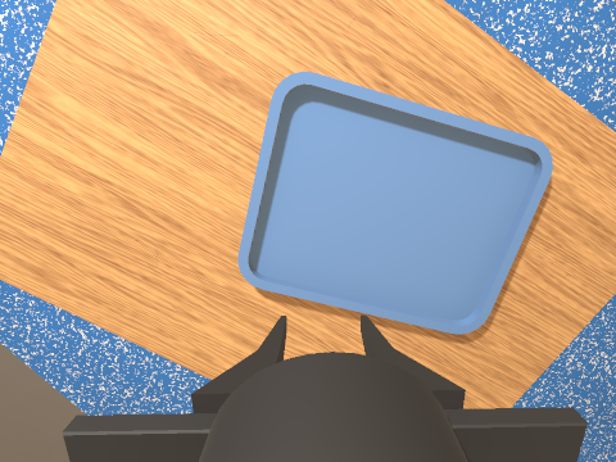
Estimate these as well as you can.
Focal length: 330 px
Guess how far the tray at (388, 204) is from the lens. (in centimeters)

26 cm.

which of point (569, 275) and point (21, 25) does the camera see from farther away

Point (569, 275).

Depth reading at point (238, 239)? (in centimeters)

27 cm.

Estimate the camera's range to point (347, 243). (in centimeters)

26 cm.

